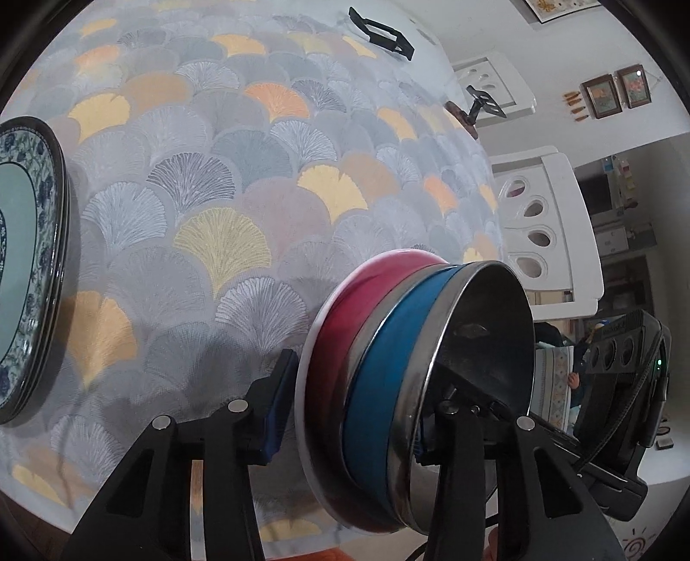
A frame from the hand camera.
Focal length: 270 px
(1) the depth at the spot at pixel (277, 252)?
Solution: About 0.152 m.
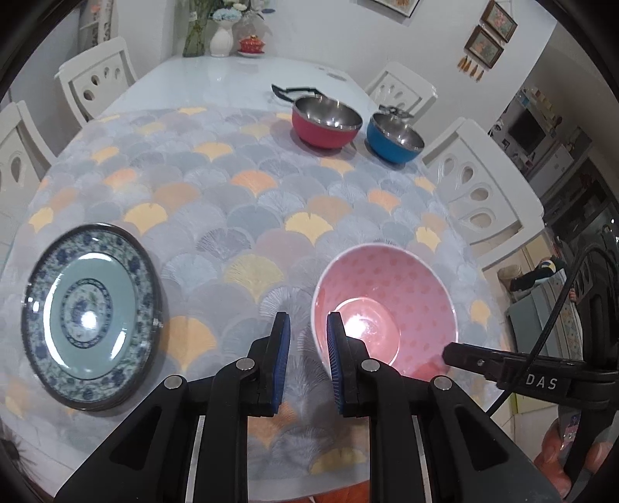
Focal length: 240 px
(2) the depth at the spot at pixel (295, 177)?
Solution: About 0.313 m.
